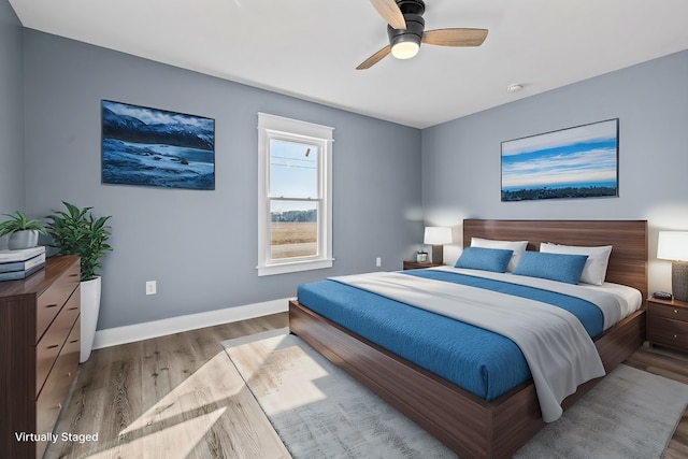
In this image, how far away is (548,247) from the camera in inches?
136

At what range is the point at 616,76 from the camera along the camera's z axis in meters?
3.19

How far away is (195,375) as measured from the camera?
235cm

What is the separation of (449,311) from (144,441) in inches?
73.2

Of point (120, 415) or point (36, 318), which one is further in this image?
point (120, 415)

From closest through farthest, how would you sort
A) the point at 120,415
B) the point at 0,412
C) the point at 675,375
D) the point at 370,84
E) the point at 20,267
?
the point at 0,412 < the point at 20,267 < the point at 120,415 < the point at 675,375 < the point at 370,84

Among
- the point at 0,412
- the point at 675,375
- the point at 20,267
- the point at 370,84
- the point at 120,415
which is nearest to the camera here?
the point at 0,412

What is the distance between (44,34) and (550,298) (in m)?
4.48

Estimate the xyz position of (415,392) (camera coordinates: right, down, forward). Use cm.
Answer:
(38, 88, 171)

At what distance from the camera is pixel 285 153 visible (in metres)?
3.93

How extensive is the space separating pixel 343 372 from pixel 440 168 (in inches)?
143

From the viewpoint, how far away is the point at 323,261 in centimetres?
423

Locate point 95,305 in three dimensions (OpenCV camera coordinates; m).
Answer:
(-2.00, 0.61, 2.57)

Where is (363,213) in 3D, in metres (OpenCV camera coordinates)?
(0.29, -0.23, 4.62)

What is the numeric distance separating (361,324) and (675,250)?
2.74 meters

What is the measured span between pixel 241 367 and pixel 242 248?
143cm

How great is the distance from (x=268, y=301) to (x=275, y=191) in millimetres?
1312

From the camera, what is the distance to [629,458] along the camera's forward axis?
1539 mm

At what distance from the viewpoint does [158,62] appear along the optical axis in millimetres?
3045

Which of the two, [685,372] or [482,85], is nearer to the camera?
[685,372]

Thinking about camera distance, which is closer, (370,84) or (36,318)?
(36,318)

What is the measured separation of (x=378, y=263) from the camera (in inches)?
189

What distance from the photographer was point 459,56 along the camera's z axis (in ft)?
9.51
